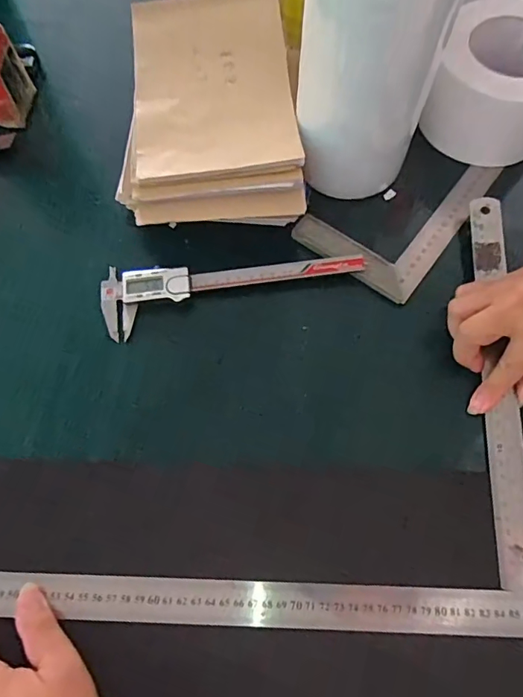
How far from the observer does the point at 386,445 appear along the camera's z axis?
392 mm

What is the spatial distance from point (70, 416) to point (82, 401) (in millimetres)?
15

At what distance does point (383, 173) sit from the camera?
462mm

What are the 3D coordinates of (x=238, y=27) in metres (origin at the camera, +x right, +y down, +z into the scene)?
(-0.022, -0.309, 0.457)

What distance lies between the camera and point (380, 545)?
351 mm

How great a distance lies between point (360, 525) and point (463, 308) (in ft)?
0.617

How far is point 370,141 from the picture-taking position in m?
0.434

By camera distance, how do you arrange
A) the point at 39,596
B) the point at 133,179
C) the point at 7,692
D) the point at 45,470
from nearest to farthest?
the point at 7,692, the point at 39,596, the point at 45,470, the point at 133,179

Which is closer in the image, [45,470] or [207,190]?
[45,470]

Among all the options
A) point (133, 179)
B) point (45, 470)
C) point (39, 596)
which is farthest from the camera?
point (133, 179)

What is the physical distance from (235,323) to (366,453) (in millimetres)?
160

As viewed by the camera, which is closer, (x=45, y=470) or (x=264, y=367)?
(x=45, y=470)

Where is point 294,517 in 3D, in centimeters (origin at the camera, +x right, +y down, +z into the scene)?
(2.5, 12.8, 36.2)

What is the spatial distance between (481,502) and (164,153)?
0.387 m

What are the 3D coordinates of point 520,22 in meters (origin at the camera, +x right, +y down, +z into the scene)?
(0.242, -0.305, 0.447)

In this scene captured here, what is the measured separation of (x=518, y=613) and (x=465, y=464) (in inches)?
4.12

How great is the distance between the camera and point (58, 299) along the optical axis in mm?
435

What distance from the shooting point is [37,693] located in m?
0.286

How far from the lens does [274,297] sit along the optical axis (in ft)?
1.450

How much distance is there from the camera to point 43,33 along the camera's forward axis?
549mm

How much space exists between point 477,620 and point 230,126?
438 millimetres

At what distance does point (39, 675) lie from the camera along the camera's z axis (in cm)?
29.4
